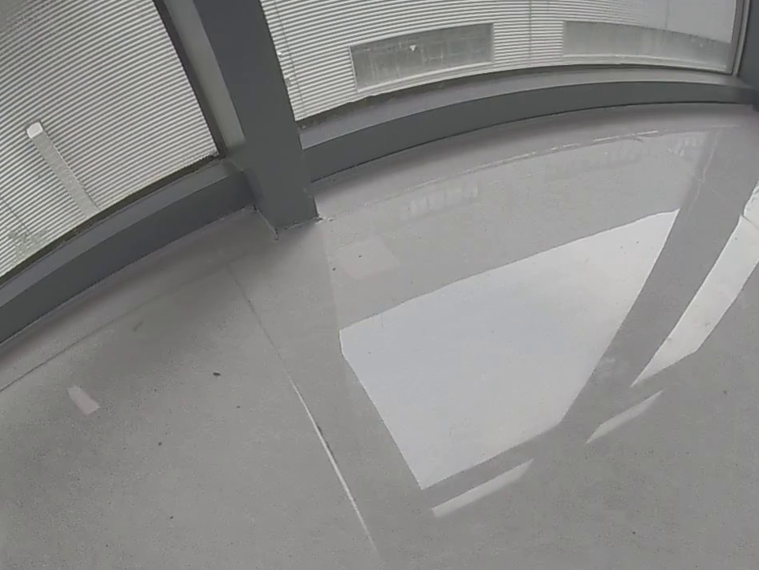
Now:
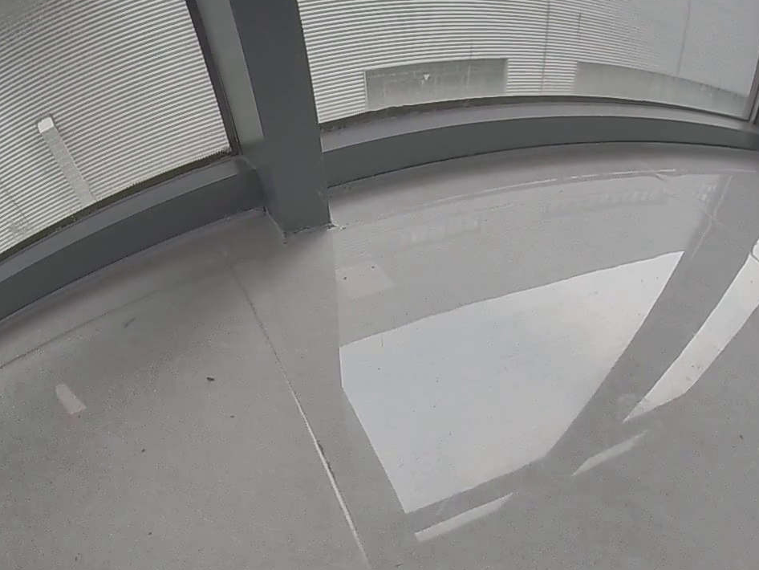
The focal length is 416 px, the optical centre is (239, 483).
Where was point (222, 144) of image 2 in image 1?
[209, 147]
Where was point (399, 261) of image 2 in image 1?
[386, 247]
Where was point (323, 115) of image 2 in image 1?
[304, 110]
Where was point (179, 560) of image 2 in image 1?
[198, 541]
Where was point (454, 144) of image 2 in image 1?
[434, 127]
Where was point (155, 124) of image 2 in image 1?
[144, 134]
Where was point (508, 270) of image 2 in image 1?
[490, 248]
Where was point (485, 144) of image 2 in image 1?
[464, 124]
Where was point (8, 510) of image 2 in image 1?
[38, 509]
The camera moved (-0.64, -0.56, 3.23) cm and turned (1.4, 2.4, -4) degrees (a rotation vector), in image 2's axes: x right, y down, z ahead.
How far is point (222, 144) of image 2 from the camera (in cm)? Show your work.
Same point in image 1: (209, 147)
Lens distortion: too large to triangulate
Depth ≈ 47.7 cm
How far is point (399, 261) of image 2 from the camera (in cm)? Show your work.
Same point in image 1: (386, 247)
Lens distortion: too large to triangulate
Depth ≈ 41.1 cm
